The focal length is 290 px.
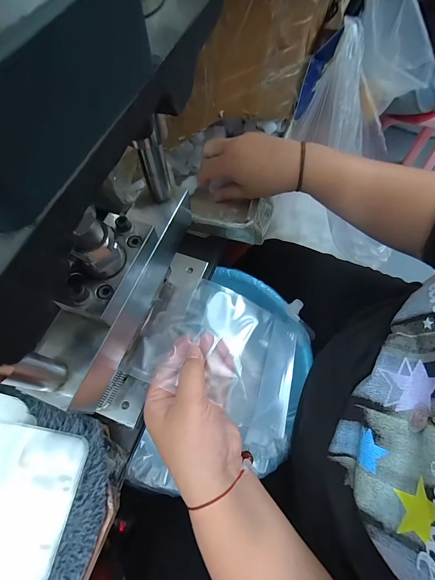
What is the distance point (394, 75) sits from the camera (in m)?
0.44

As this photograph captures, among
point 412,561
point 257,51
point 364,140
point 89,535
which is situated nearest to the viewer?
point 412,561

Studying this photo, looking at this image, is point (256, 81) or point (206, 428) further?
point (256, 81)

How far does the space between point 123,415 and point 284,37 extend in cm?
46.9

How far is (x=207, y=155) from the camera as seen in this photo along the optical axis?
1.294ft

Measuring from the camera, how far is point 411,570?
0.21 m

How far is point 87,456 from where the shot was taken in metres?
0.29

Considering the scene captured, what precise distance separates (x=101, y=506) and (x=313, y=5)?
0.58 meters

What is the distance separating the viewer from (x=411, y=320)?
31.1 centimetres

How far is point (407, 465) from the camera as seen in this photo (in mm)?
263

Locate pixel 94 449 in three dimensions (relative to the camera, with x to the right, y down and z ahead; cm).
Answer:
(-12.7, 16.4, 29.7)

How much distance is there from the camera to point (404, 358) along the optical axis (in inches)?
11.97

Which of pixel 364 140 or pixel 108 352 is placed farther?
pixel 364 140

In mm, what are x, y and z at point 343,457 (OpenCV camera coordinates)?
(137, 182, 313)

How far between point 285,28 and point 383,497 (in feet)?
1.63

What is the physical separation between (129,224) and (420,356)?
0.31m

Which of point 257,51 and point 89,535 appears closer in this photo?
point 89,535

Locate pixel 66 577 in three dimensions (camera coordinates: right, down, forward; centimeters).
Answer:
(-13.6, 26.0, 26.0)

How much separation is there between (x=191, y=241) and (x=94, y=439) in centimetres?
27.2

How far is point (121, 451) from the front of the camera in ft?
1.03

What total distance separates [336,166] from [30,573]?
1.713ft

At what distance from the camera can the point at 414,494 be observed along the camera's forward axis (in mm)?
242

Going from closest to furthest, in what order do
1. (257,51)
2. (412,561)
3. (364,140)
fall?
1. (412,561)
2. (257,51)
3. (364,140)
